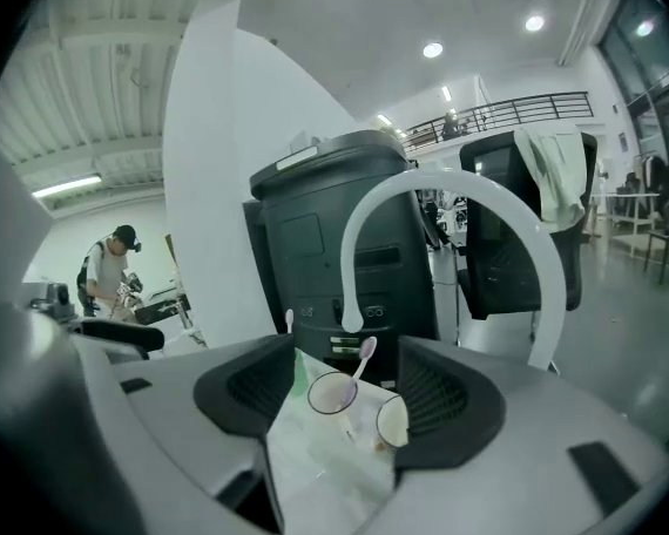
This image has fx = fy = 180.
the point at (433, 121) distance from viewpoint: 3.51 m
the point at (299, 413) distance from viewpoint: 0.31 m
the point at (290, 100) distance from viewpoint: 1.58 m
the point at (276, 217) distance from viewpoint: 0.57 m
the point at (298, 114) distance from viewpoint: 1.67 m
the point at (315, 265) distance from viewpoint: 0.54 m
